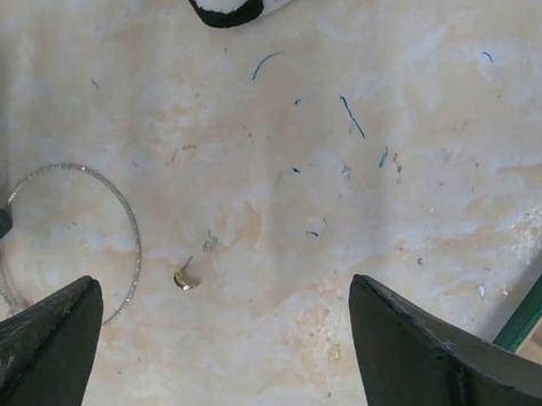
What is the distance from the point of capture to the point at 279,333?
0.870 ft

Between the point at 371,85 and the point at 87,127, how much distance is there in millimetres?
166

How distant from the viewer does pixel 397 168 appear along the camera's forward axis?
24.8 centimetres

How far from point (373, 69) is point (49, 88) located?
0.19 meters

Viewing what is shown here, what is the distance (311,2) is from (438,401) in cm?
21.8

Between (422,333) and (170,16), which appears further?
(170,16)

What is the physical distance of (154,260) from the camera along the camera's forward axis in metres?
0.28

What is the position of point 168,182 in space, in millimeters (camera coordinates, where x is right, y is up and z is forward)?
(-59, 11, 280)

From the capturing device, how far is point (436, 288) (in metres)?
0.24

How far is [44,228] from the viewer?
303 mm

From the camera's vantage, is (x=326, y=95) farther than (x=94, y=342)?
Yes

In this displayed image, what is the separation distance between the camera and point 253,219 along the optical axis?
268 millimetres

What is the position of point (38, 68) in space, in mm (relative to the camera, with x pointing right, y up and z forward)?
(-145, 84, 301)

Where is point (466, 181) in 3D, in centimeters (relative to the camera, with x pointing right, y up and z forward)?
(9.2, 1.0, 24.0)

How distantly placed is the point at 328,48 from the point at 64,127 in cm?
16.4

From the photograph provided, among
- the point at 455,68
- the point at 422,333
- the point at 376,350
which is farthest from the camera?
the point at 455,68

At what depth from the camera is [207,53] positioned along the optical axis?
273 millimetres

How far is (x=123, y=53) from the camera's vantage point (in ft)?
0.94

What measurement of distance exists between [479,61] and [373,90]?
0.160 feet

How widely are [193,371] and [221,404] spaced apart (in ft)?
0.08

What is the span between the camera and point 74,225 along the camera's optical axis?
29.7cm

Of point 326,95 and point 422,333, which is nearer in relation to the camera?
point 422,333

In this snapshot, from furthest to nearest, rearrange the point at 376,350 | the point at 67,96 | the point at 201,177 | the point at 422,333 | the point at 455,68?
1. the point at 67,96
2. the point at 201,177
3. the point at 455,68
4. the point at 376,350
5. the point at 422,333
